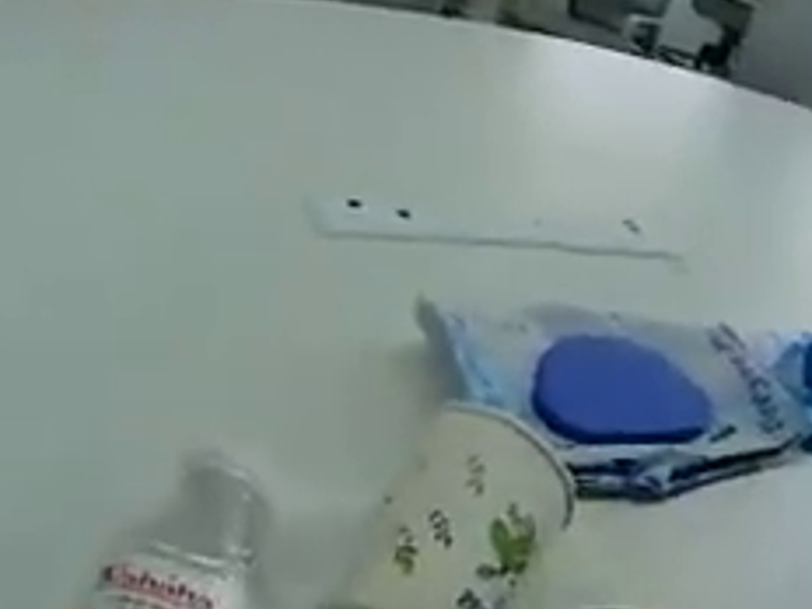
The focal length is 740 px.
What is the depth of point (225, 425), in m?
0.316
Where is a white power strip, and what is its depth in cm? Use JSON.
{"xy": [344, 218], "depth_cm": 47.0}
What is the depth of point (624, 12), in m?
2.723
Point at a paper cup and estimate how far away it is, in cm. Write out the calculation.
Position in the image: (460, 530)
Endpoints: (378, 507), (518, 580)
Size in the image = sqrt((518 - 378)**2 + (580 - 507)**2) = 158 px
True size ~ 5.1 cm
Distance from the camera = focal length * true size / size in the image = 740 * 5.1 / 158 = 23.9 cm
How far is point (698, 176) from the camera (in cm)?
71.0
